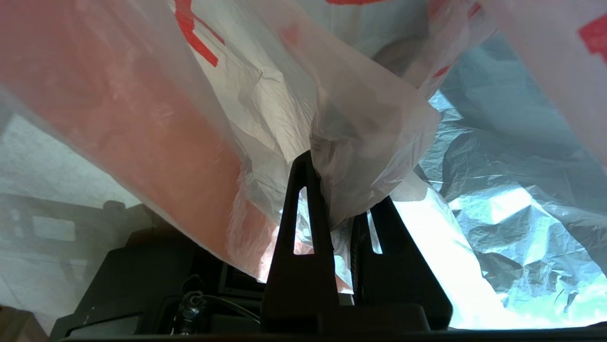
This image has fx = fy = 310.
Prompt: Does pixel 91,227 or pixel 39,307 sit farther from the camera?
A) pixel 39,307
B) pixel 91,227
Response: A

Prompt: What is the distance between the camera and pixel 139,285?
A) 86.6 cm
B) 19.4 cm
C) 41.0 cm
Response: C

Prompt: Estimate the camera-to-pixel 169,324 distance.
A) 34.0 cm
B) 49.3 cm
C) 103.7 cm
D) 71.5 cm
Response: A

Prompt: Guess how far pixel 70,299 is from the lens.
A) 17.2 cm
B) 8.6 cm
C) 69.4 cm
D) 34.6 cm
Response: C

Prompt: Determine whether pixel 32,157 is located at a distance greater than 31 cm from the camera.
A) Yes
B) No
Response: A

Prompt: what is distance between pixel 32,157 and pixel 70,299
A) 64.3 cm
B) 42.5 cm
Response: B

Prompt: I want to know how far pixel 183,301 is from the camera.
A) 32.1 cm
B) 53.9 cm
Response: A

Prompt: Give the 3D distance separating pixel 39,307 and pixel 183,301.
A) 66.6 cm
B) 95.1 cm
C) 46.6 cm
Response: A

